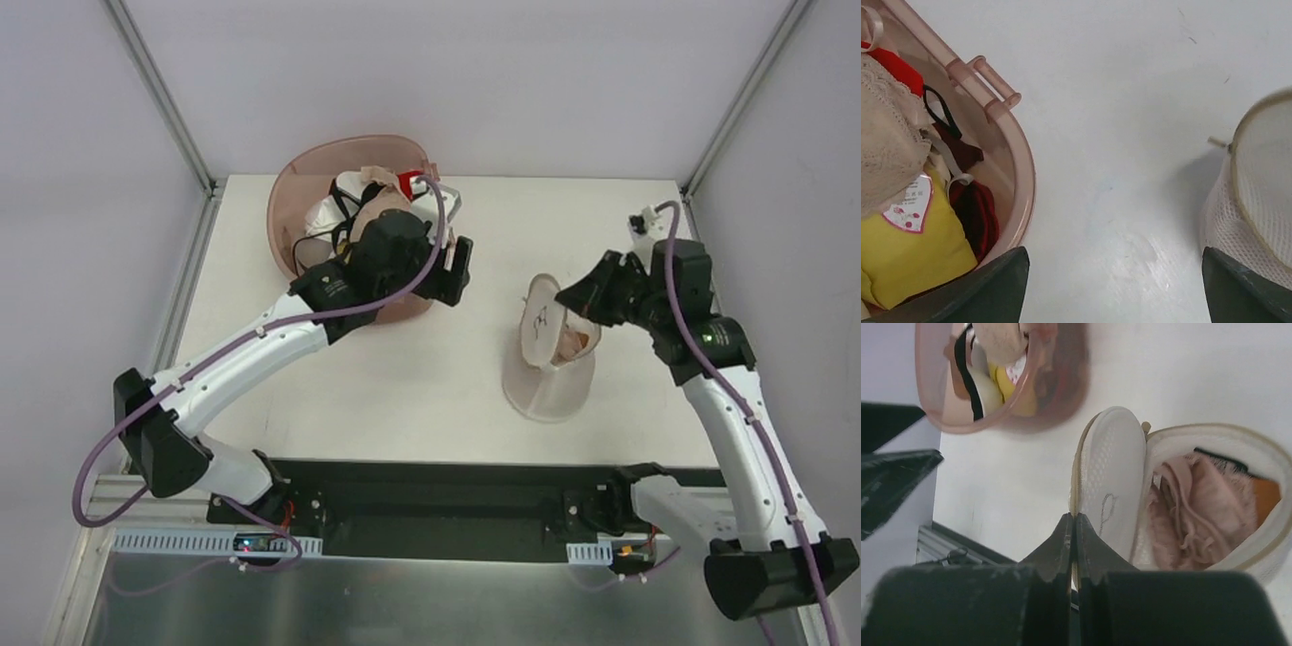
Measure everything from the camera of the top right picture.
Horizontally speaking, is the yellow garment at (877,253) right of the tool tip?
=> no
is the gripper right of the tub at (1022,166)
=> yes
